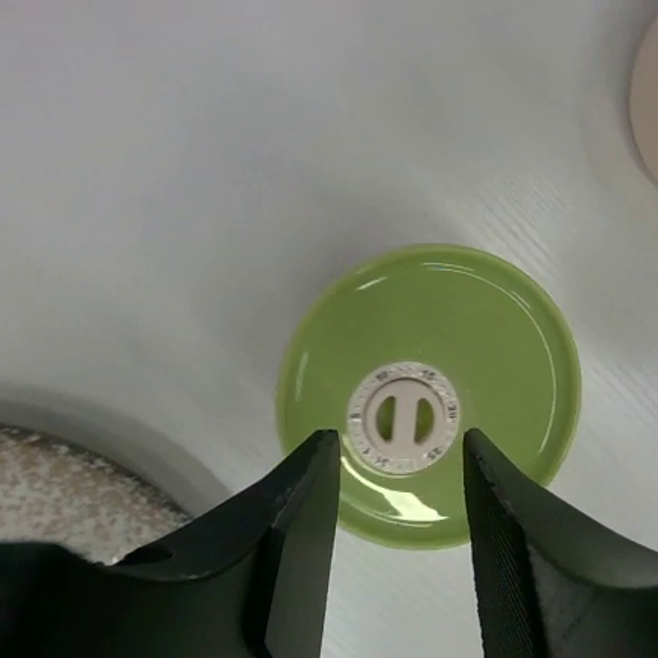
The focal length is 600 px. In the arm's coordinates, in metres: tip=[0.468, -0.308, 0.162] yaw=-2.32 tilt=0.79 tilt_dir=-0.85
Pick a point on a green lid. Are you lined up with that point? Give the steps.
Green lid: pixel (436, 342)
Where the gripper would land if it went straight down: (378, 402)
Gap right in the image ~ 0.022 m
Gap up in the image ~ 0.022 m
Image right, in the arm's axes = (cos(yaw), sin(yaw)) = (cos(-2.32), sin(-2.32)) = (-0.681, -0.732)
Image up, in the arm's axes = (-sin(yaw), cos(yaw)) = (0.732, -0.681)
Move = gap right * image right + gap up * image up = 0.022 * (-0.681, -0.732) + 0.022 * (0.732, -0.681) = (0.001, -0.031) m
New position = tip + move = (0.468, -0.308) + (0.001, -0.031) = (0.469, -0.339) m
Length of the move = sqrt(0.001**2 + (-0.031)**2) = 0.031 m
Lined up (within 0.02 m)? 0.031 >= 0.02, so no
